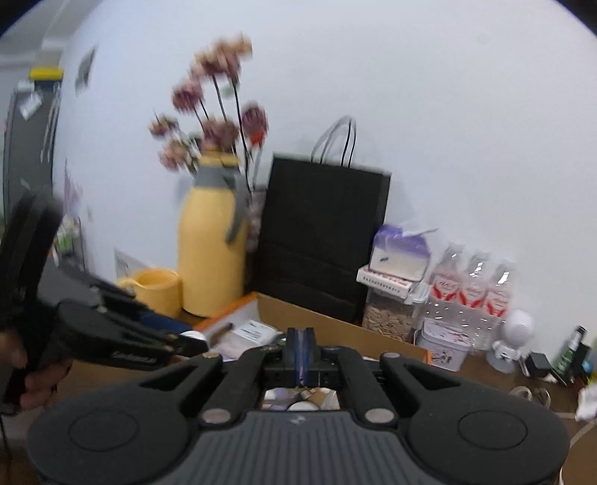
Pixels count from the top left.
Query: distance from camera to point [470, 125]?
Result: 42.9 cm
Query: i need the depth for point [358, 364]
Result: 8.6 cm
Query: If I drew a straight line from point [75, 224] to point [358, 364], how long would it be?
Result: 198.2 cm
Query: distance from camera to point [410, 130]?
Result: 49.3 cm
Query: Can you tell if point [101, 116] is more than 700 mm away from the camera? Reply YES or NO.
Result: YES
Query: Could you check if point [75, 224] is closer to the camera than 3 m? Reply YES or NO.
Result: YES
